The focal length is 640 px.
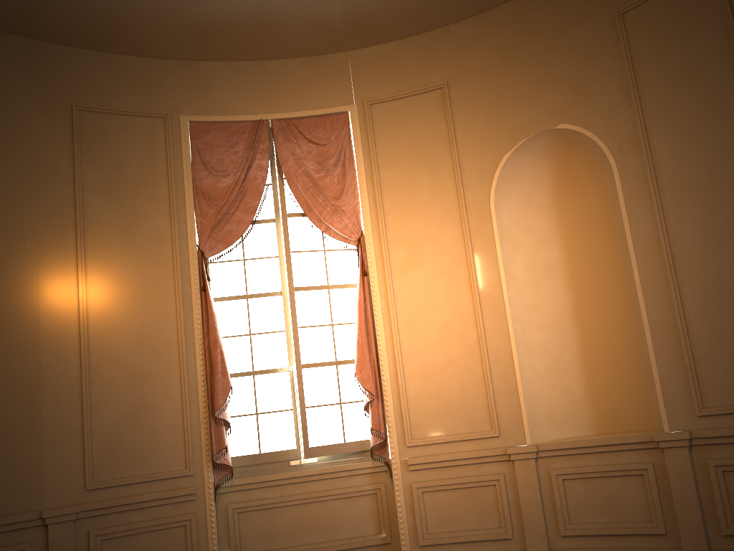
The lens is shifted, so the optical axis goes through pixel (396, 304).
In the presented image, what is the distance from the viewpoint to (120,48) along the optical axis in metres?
4.95

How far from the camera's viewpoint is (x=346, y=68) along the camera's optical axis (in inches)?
210

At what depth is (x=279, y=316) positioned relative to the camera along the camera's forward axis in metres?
5.15

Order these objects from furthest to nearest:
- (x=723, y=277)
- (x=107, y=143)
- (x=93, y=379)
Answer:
(x=107, y=143) → (x=93, y=379) → (x=723, y=277)

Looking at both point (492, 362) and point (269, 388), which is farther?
point (269, 388)

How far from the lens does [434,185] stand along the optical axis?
503 centimetres

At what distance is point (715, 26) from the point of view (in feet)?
13.0

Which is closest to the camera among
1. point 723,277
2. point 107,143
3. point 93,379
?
point 723,277

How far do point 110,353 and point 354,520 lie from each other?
2194 mm

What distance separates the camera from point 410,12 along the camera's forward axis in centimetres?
496

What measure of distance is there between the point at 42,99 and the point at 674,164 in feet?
14.7

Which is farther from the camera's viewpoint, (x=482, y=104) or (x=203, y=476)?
(x=482, y=104)

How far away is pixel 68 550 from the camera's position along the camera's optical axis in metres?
4.10

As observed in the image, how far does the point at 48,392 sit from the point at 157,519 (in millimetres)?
1139

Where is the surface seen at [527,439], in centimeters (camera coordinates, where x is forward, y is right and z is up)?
(454, 94, -96)

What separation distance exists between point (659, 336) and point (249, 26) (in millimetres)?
3756

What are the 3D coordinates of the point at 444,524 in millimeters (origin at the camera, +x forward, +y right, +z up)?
(4638, 348, -1598)

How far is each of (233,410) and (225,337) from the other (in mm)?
581

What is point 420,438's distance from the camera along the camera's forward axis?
4.76 metres

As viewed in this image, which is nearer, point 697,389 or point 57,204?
point 697,389

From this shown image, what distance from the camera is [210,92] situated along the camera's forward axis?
5.20 metres

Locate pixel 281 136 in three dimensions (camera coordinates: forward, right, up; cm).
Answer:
(522, -94, 138)

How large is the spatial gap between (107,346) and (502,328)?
9.37ft
